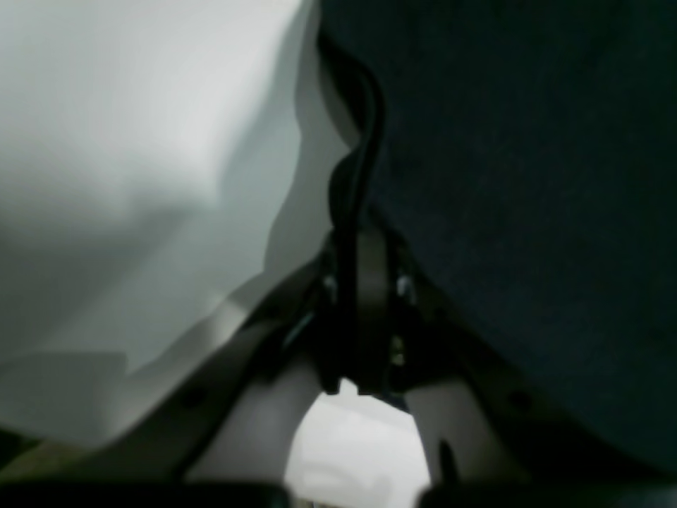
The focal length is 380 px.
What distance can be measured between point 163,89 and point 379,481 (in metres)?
0.19

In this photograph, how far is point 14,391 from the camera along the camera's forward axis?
0.16 m

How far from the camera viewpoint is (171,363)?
0.17 metres

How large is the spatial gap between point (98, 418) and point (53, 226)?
0.262 ft

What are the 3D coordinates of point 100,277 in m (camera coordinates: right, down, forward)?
(-0.098, 0.010, 0.163)

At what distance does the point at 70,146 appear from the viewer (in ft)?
0.52

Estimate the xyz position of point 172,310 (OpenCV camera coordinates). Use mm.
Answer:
(-70, 24, 167)

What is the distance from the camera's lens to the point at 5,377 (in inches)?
6.28

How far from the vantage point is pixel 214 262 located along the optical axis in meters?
0.17

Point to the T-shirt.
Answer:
(606,211)

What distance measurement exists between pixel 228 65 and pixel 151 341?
0.12m

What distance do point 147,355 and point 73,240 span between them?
0.182 ft

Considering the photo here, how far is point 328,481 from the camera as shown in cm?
16.4

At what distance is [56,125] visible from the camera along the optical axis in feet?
0.52

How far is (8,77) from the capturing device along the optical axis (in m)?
0.16
